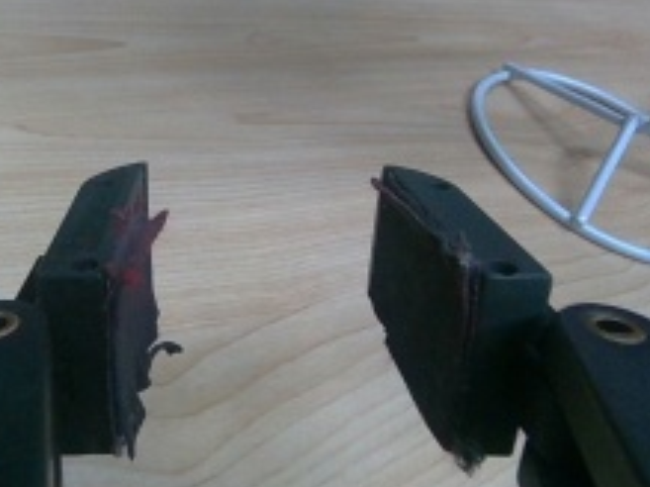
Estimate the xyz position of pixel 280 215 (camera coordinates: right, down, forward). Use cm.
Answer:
(-1.7, -1.1, 24.3)

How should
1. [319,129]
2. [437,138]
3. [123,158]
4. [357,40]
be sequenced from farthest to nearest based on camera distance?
[357,40], [437,138], [319,129], [123,158]

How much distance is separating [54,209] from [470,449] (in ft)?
0.527

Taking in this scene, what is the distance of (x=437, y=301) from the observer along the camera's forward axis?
0.089m

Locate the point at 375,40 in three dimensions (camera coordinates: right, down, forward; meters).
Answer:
(0.027, -0.112, 0.357)

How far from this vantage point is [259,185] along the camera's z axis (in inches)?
9.79

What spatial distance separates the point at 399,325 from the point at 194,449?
0.095 meters

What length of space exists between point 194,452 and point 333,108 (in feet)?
0.586

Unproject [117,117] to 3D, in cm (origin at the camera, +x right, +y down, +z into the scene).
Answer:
(-8.1, -4.9, 24.2)

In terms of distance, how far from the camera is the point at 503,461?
0.212m

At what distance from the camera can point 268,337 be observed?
8.11 inches

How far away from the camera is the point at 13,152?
21.0 cm

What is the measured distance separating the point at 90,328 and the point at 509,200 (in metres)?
0.257

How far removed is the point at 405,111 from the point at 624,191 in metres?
0.115

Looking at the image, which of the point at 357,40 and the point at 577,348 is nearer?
the point at 577,348

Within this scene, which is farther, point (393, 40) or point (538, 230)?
point (393, 40)

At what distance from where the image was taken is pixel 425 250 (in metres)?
0.092

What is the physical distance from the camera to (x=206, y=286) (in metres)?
0.208

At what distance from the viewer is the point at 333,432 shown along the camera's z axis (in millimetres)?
194

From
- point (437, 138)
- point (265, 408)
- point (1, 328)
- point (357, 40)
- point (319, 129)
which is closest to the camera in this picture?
point (1, 328)

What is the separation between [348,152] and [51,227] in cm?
13.4

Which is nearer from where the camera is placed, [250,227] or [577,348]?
[577,348]

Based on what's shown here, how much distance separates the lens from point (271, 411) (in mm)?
190
